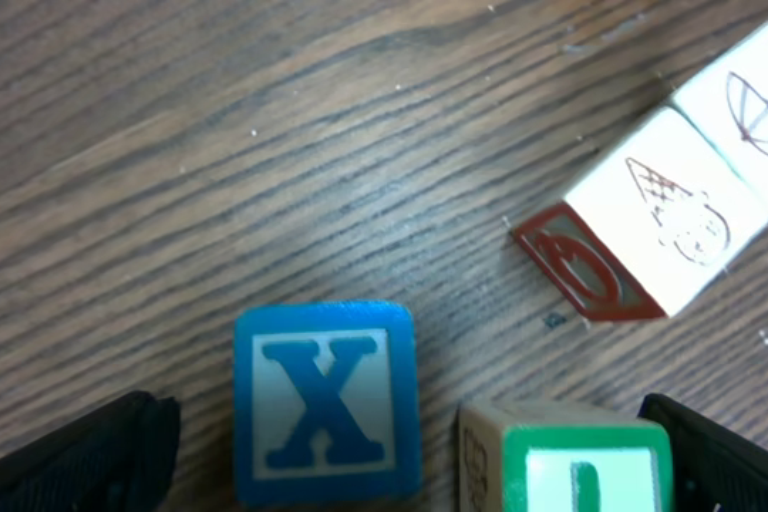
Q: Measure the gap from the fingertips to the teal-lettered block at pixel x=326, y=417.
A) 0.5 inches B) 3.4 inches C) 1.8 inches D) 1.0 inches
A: D) 1.0 inches
